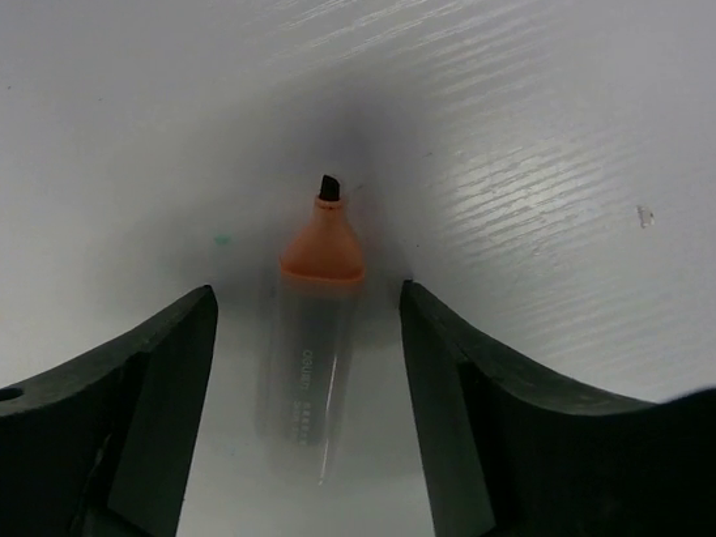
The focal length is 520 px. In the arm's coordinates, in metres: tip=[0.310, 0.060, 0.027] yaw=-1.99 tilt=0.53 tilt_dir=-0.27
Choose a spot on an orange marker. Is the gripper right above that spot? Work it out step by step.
Orange marker: at (324, 271)
Where the gripper would land: (306, 296)
Error right in the picture ≈ 0.006 m
Error up in the picture ≈ 0.013 m
Picture right, in the arm's axes = (cos(yaw), sin(yaw)) = (cos(-1.99), sin(-1.99)) = (-0.407, -0.913)
Picture up, in the arm's axes = (-sin(yaw), cos(yaw)) = (0.913, -0.407)
Move = error right × picture right + error up × picture up = 0.006 × (-0.407, -0.913) + 0.013 × (0.913, -0.407) = (0.009, -0.011) m
Target = tip + move = (0.310, 0.060) + (0.009, -0.011) = (0.319, 0.049) m
Length of the move = √(0.009² + (-0.011)²) = 0.014 m
Lined up (within 0.02 m)? 0.014 < 0.02, so yes
